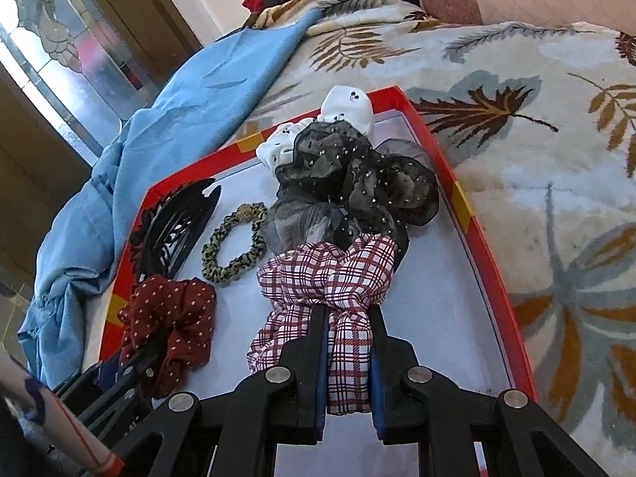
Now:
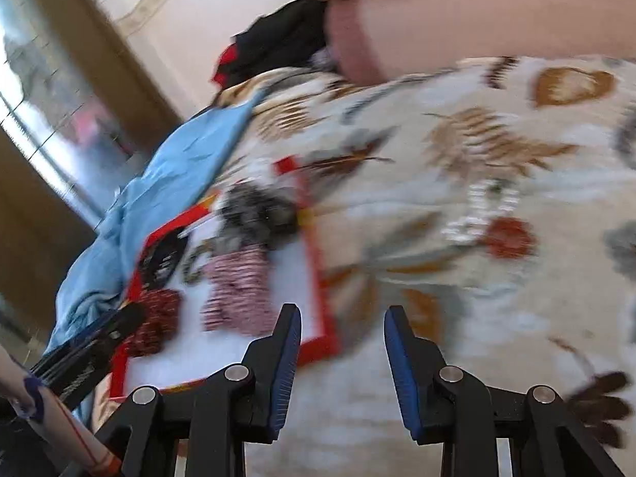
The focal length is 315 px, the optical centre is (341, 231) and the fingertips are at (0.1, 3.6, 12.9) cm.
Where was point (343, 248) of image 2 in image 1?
[517, 260]
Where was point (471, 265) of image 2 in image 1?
out of view
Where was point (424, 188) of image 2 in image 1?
[615, 183]
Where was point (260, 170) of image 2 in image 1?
[346, 105]
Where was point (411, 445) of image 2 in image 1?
out of view
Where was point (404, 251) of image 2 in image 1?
[607, 282]
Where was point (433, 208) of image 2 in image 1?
[634, 217]
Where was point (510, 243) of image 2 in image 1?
out of view
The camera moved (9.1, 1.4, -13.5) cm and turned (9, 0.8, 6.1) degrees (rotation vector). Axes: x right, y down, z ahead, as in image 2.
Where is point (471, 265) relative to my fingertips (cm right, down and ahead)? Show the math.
In image 1: out of view, so can't triangulate
Estimated depth ≈ 21.8 cm
Right of the camera ≈ 9.7 cm
Down from the camera ≈ 2.5 cm
From the fingertips = (right, down, depth) − fingertips = (9.7, 2.5, 21.8) − (0.1, 3.6, 12.9) = (9.6, -1.1, 8.9) cm
Is that point where the fingertips would close? no
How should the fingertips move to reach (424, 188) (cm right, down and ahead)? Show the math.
In image 1: (615, 183)
Lens distortion: too large to triangulate
Estimated depth ≈ 28.7 cm
Right of the camera ≈ 7.9 cm
Down from the camera ≈ -4.0 cm
From the fingertips = (right, down, depth) − fingertips = (7.9, -4.0, 28.7) − (0.1, 3.6, 12.9) = (7.8, -7.6, 15.8) cm
Is that point where the fingertips would close? no
